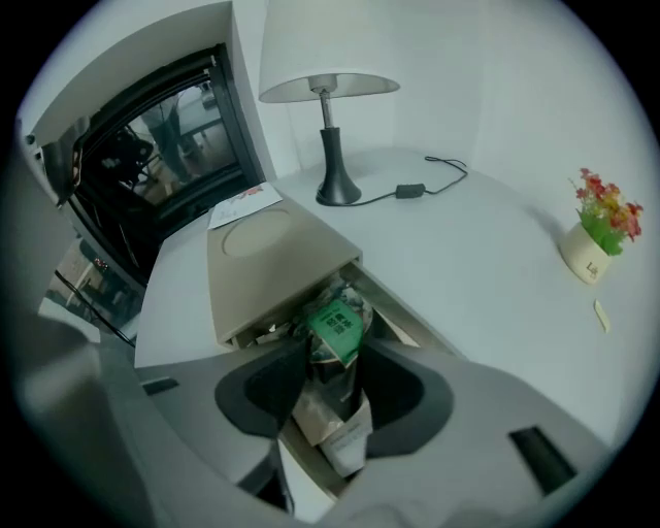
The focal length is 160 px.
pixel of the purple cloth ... Not in the image.
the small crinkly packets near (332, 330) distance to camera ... 10.8 centimeters.
